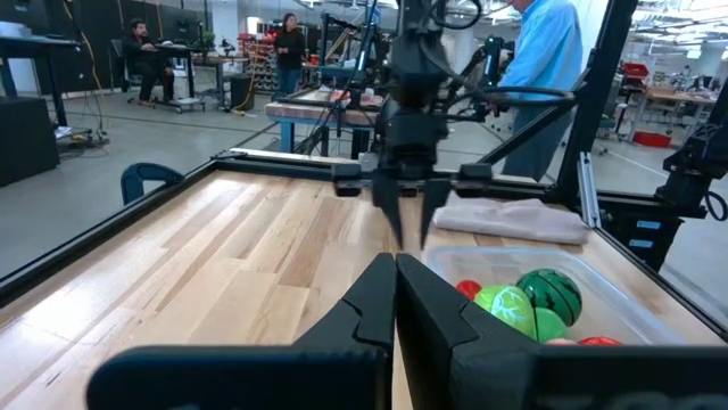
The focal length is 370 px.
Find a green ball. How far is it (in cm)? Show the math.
Position in the image: (547, 285)
Endpoints: (524, 277), (581, 308)
Apparent span = √((581 - 524)² + (308 - 277)²) = 65 px
Actual span ≈ 5.8 cm
Depth = focal length × actual span / apparent span = 370 × 5.8 / 65 = 33.0 cm
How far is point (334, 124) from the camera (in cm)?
181.2
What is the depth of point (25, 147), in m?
2.613
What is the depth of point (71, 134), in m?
3.321
